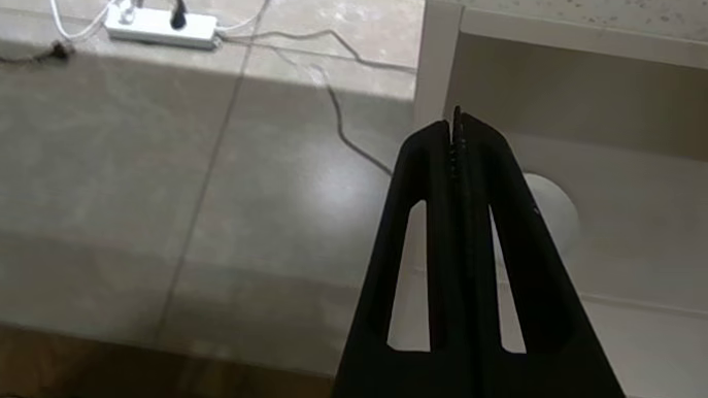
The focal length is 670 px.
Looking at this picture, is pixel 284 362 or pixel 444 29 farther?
pixel 284 362

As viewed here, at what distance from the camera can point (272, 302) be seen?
1082 mm

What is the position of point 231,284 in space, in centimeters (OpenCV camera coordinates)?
(-19.8, 13.6, 109.4)

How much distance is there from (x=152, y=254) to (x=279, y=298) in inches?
8.92

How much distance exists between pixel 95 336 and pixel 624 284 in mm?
834

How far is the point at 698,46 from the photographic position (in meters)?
0.285

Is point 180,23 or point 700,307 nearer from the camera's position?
point 700,307

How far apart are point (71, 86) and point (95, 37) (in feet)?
0.357

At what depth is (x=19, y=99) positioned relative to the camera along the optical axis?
4.048 ft

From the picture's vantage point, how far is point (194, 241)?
1.121 m

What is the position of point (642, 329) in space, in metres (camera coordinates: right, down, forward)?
(0.429, 0.194, 0.970)

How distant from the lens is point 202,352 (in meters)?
1.064

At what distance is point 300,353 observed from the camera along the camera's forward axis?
105.4 centimetres

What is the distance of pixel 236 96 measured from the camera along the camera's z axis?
1217mm

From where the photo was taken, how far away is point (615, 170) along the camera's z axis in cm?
59.5

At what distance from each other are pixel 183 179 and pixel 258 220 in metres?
0.152

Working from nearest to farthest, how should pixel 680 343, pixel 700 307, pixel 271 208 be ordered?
pixel 700 307, pixel 680 343, pixel 271 208

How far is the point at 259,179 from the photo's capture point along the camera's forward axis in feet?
3.781

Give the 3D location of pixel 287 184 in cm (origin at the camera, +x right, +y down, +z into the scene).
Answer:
(-11.5, -2.7, 114.7)

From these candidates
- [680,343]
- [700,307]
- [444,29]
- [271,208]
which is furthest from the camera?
[271,208]

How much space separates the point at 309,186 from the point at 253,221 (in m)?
0.111

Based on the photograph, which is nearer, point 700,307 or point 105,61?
point 700,307

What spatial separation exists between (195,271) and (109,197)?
8.08 inches
